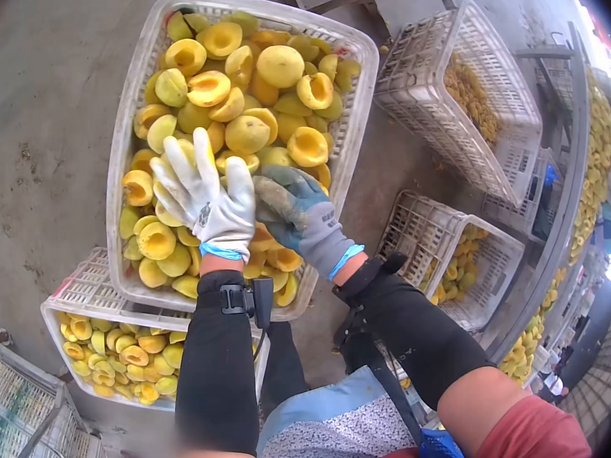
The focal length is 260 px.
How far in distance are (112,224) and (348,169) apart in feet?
1.246

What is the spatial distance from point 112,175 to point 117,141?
0.053 m

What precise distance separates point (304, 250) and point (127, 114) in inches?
12.40

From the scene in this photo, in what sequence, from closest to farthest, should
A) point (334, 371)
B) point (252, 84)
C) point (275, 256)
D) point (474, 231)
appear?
1. point (252, 84)
2. point (275, 256)
3. point (474, 231)
4. point (334, 371)

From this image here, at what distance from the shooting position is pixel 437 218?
0.596m

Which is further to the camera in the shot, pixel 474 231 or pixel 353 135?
pixel 474 231

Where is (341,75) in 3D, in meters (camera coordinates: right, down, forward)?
(0.068, -0.259, 0.374)

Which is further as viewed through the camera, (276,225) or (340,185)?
(340,185)

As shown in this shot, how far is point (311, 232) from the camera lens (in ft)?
1.064

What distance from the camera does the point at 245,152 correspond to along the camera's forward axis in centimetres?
34.7

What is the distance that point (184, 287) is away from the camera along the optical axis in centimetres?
39.0

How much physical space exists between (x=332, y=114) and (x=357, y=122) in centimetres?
6.1

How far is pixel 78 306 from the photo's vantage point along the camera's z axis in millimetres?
330

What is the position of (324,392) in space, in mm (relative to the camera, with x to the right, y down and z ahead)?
(50, 338, 454)

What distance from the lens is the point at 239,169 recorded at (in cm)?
31.0

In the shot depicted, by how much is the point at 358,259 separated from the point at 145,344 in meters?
0.427

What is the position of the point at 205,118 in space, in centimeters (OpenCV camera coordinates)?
(-13.7, -15.9, 31.8)

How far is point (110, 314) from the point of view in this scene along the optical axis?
35.0cm

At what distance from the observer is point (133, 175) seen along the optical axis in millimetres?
312

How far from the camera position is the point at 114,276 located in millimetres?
337

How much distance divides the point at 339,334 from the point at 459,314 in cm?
47.6

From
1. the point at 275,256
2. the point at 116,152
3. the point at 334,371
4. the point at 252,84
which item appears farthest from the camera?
the point at 334,371
